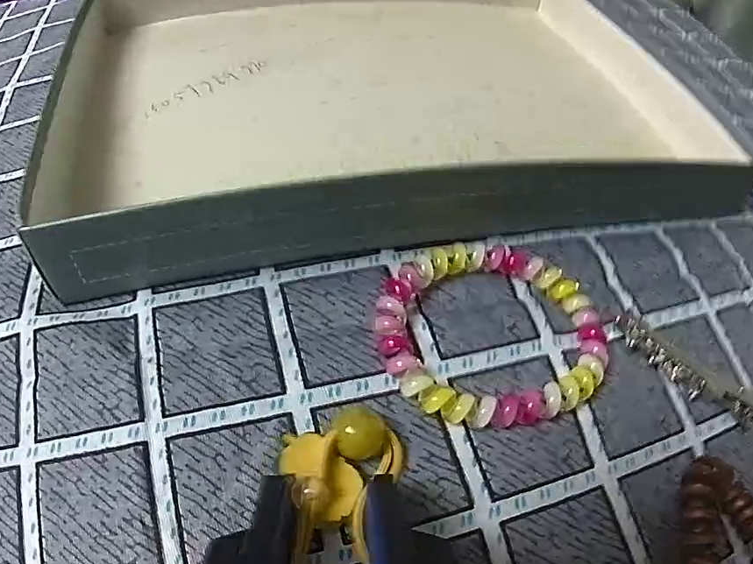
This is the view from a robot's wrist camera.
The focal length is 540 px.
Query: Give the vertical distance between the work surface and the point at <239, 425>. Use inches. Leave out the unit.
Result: 0.0
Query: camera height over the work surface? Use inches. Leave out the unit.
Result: 5.2
